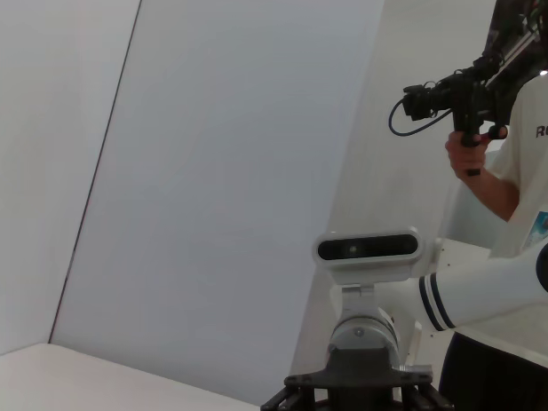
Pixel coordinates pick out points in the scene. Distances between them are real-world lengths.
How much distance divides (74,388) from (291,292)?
33.3cm

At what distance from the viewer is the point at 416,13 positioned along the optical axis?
1809 millimetres

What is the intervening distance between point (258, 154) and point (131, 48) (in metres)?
0.27

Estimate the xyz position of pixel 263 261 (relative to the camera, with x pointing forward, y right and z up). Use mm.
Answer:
(841, -17, -87)

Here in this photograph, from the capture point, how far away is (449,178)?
1.70 meters

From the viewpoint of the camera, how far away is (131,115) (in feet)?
2.82

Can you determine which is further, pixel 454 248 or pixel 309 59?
pixel 454 248

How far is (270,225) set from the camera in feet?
2.78

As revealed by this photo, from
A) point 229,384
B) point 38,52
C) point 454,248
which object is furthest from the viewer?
point 454,248

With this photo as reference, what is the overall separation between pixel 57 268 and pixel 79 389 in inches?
7.88

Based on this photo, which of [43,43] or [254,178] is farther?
[254,178]

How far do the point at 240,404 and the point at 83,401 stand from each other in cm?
23.3

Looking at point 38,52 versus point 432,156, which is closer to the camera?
point 38,52

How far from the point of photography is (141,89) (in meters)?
0.86

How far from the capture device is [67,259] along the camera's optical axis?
2.720 ft

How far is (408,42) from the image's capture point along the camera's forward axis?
1799 mm

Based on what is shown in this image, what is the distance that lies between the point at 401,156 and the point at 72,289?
3.831 feet

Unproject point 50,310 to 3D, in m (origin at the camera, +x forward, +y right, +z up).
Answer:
(0.815, -0.336, -0.158)

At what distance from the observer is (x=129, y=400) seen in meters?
0.69

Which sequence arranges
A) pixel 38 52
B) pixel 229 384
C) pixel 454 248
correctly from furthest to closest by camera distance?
pixel 454 248 > pixel 229 384 > pixel 38 52

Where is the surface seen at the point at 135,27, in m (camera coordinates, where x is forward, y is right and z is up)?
(0.872, -0.222, 0.287)

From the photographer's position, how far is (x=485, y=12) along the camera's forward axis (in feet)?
5.86

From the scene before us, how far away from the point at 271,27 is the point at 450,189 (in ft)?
3.32
